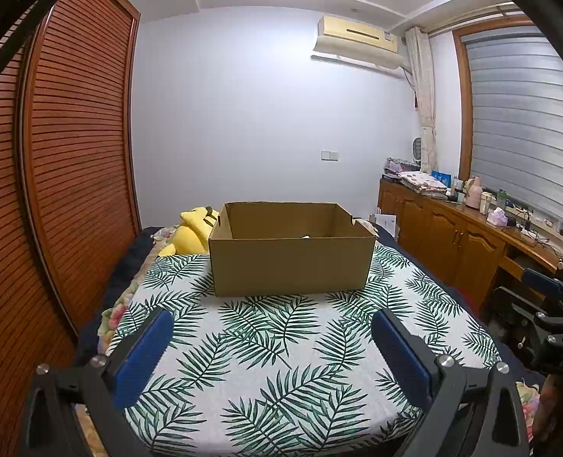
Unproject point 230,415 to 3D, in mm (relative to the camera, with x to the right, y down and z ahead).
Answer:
(-58, 219, 208)

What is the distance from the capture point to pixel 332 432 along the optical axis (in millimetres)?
189

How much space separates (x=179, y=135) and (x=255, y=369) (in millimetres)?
2118

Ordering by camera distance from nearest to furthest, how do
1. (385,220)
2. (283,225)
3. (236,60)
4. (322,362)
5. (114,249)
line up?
(322,362) → (283,225) → (114,249) → (236,60) → (385,220)

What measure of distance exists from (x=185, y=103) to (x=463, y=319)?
2307mm

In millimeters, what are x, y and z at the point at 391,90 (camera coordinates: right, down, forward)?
(1170, -1475, 2006)

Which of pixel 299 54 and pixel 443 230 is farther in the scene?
pixel 299 54

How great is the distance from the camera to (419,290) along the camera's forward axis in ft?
1.500

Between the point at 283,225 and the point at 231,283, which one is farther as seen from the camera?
the point at 283,225

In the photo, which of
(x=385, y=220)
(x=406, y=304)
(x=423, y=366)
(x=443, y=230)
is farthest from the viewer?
(x=385, y=220)

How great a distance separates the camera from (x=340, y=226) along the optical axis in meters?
0.594

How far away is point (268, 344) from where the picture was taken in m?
0.329

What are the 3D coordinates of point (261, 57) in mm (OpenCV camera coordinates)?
(-164, -1574, 1747)

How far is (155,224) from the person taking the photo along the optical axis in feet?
7.056

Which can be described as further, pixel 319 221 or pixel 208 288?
pixel 319 221

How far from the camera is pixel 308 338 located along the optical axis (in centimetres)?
34.4

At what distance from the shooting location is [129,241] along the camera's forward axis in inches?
40.86

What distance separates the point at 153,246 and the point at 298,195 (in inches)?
59.31

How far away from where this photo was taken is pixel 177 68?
1647mm

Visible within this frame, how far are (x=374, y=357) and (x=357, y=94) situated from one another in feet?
7.756

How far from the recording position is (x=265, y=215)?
0.626 m

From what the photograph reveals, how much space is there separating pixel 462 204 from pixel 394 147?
1045 mm

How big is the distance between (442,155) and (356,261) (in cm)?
208.3
